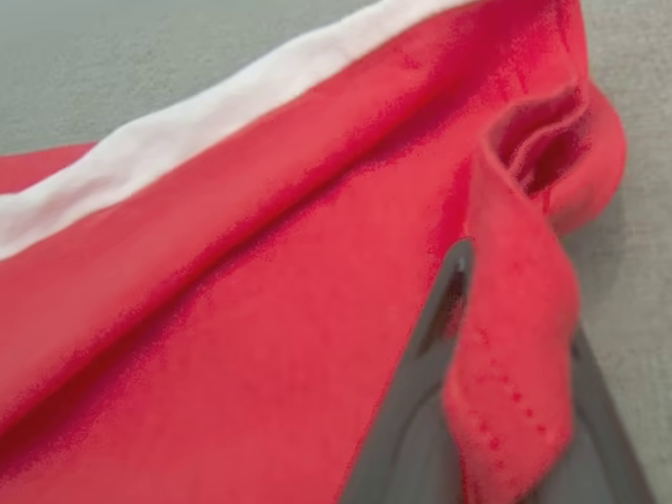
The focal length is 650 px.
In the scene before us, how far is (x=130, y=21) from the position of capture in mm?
316

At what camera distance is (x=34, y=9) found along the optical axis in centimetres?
72.5

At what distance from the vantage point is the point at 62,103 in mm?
279

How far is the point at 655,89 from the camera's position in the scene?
0.514 ft
